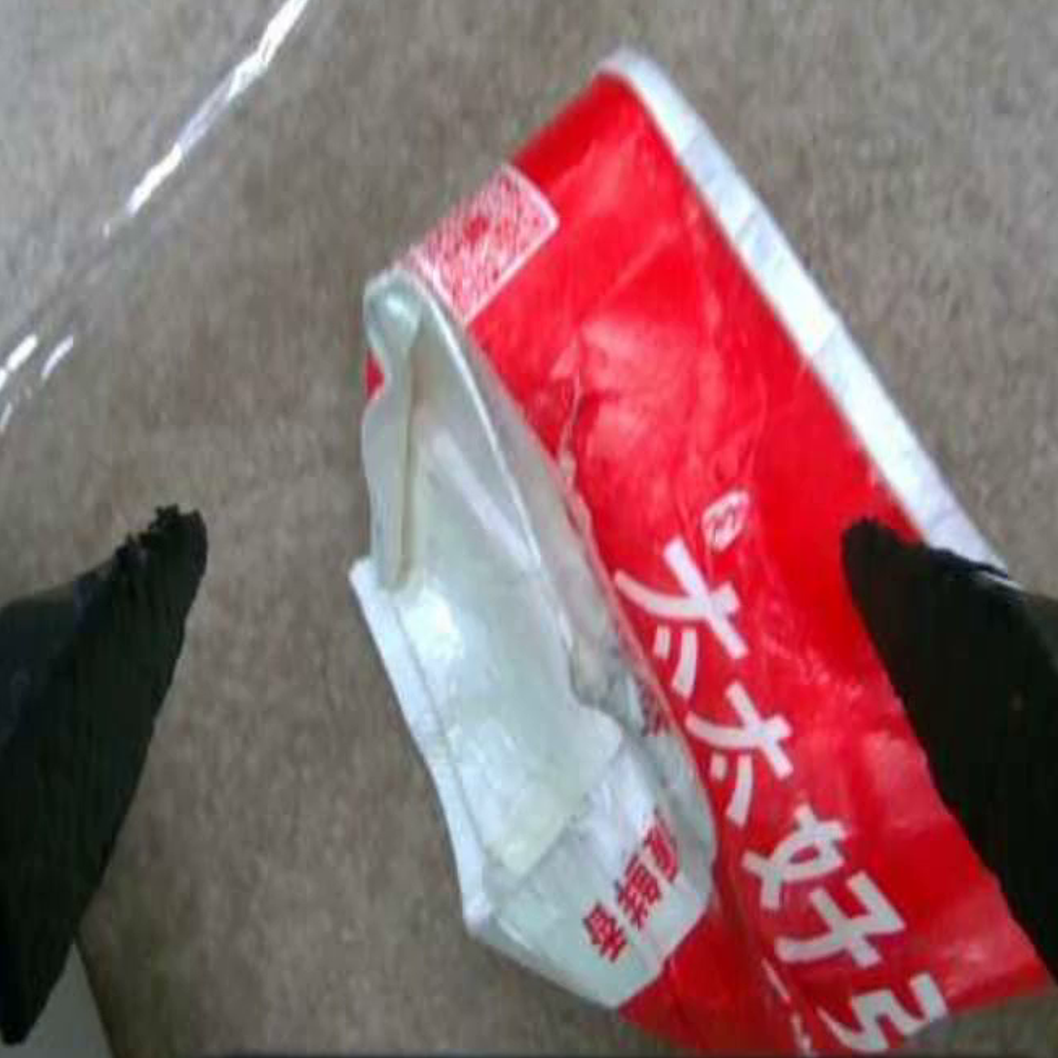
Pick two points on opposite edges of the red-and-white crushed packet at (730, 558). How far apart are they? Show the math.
Actual size ≈ 9.9 cm
Edges: (390, 672), (944, 487)
Size in pixels = sqrt((944 - 390)^2 + (672 - 487)^2) = 584 px
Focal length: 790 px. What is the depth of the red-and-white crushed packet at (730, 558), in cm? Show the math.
Distance from the camera = focal length * actual size / size in pixels = 790 * 9.9 / 584 = 13.4 cm
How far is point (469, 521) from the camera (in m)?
0.14
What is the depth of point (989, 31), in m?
0.15
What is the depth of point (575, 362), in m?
0.15
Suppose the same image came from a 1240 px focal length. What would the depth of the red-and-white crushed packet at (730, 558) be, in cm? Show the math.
Distance from the camera = focal length * actual size / size in pixels = 1240 * 9.9 / 584 = 21.0 cm
